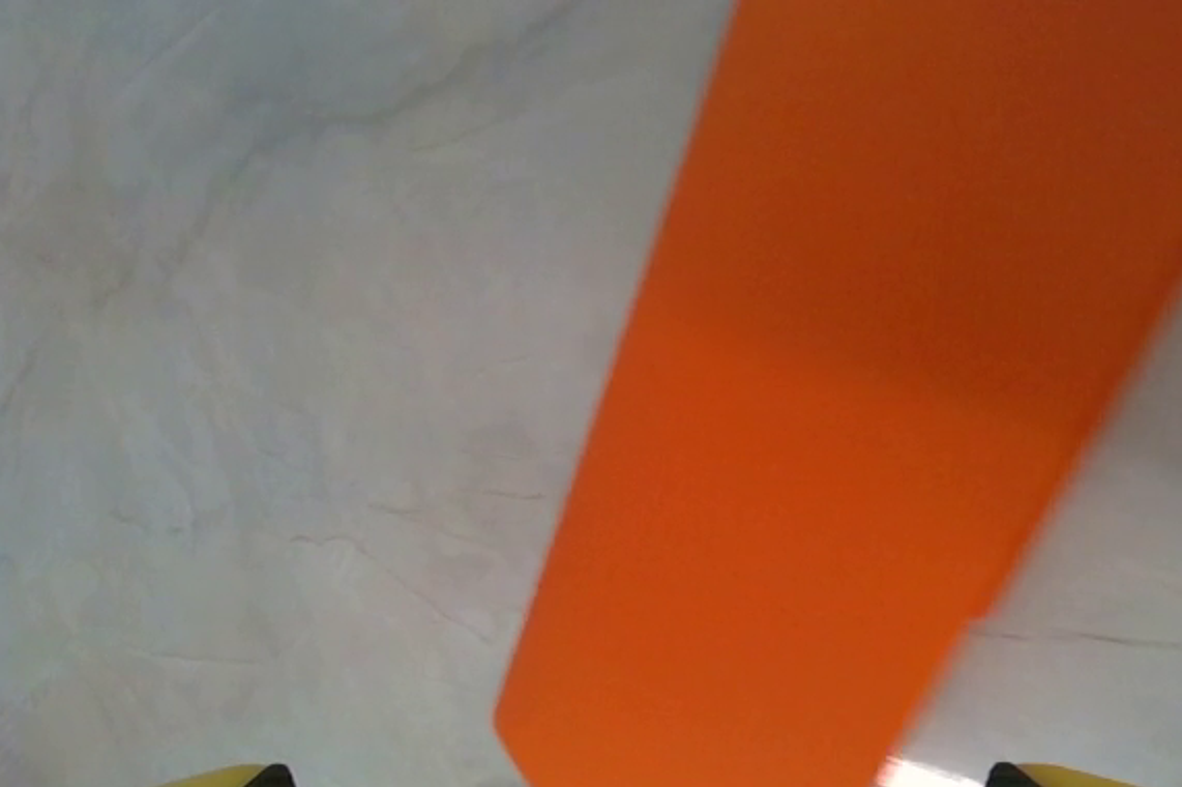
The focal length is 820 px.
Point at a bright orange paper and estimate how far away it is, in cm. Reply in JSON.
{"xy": [942, 208], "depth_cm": 14.5}
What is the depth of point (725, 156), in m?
0.165
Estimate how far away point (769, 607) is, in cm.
17.7
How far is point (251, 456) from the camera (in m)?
0.268
